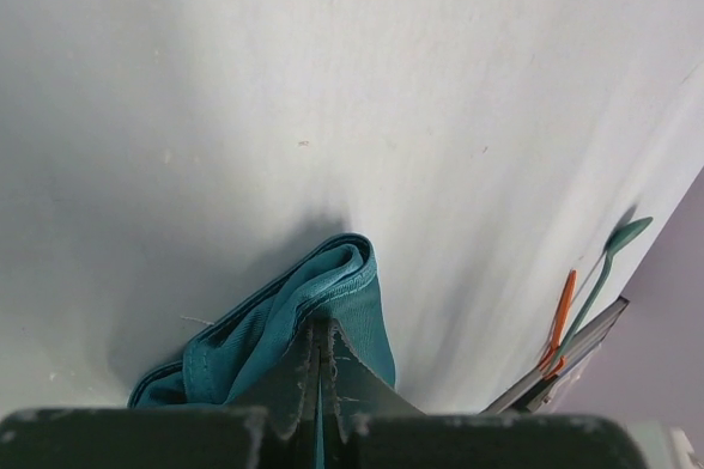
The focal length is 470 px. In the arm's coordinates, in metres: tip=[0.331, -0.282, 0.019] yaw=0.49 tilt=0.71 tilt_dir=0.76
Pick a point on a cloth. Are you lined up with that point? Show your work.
Cloth: pixel (261, 335)
Going straight down, the gripper lands at: (300, 306)
Error right in the picture ≈ -0.020 m
Error up in the picture ≈ 0.006 m, after correcting for the viewing angle (in raw pixels, the point is below the landing spot)
Picture right, in the arm's axes = (cos(yaw), sin(yaw)) = (cos(0.49), sin(0.49)) = (0.882, 0.471)
Picture up, in the arm's axes = (-sin(yaw), cos(yaw)) = (-0.471, 0.882)
Move = error right * picture right + error up * picture up = -0.020 * (0.882, 0.471) + 0.006 * (-0.471, 0.882) = (-0.020, -0.004) m
New position = tip + move = (0.331, -0.282) + (-0.020, -0.004) = (0.311, -0.286) m
Length of the move = sqrt((-0.020)^2 + (-0.004)^2) = 0.02040 m
Lined up (within 0.02 m)? 0.02040 >= 0.02, so no
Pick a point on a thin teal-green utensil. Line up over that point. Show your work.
Thin teal-green utensil: pixel (618, 243)
Going straight down, the gripper lands at: (300, 306)
Error right in the picture ≈ 0.329 m
Error up in the picture ≈ -0.131 m, after correcting for the viewing angle (in raw pixels, the point is above the landing spot)
Picture right, in the arm's axes = (cos(yaw), sin(yaw)) = (cos(0.49), sin(0.49)) = (0.882, 0.471)
Picture up, in the arm's axes = (-sin(yaw), cos(yaw)) = (-0.471, 0.882)
Move = error right * picture right + error up * picture up = 0.329 * (0.882, 0.471) + (-0.131) * (-0.471, 0.882) = (0.352, 0.039) m
New position = tip + move = (0.331, -0.282) + (0.352, 0.039) = (0.683, -0.243) m
Length of the move = sqrt(0.352^2 + 0.039^2) = 0.354 m
Already lined up (within 0.02 m)? 0.354 >= 0.02, so no
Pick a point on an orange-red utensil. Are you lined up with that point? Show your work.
Orange-red utensil: pixel (560, 317)
Going straight down, the gripper lands at: (300, 306)
Error right in the picture ≈ 0.280 m
Error up in the picture ≈ -0.193 m
Picture right, in the arm's axes = (cos(yaw), sin(yaw)) = (cos(0.49), sin(0.49)) = (0.882, 0.471)
Picture up, in the arm's axes = (-sin(yaw), cos(yaw)) = (-0.471, 0.882)
Move = error right * picture right + error up * picture up = 0.280 * (0.882, 0.471) + (-0.193) * (-0.471, 0.882) = (0.338, -0.038) m
New position = tip + move = (0.331, -0.282) + (0.338, -0.038) = (0.669, -0.320) m
Length of the move = sqrt(0.338^2 + (-0.038)^2) = 0.340 m
Lined up (within 0.02 m)? 0.340 >= 0.02, so no
